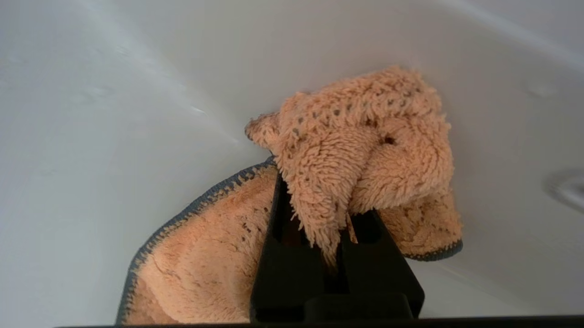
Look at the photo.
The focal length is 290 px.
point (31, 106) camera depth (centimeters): 15.4
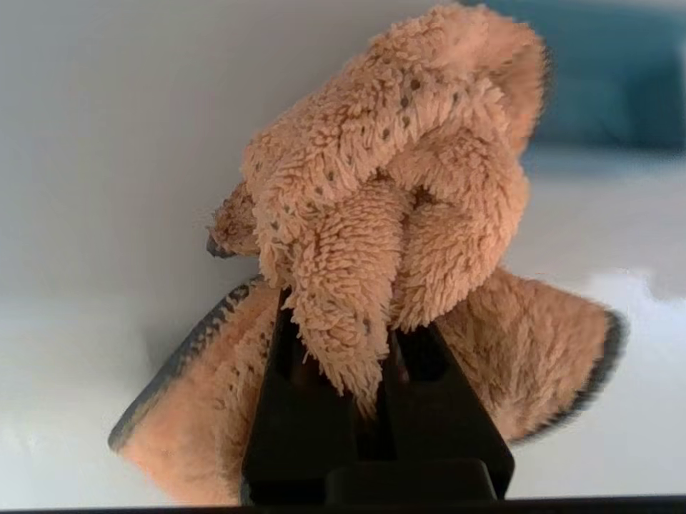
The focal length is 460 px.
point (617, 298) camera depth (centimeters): 22.7
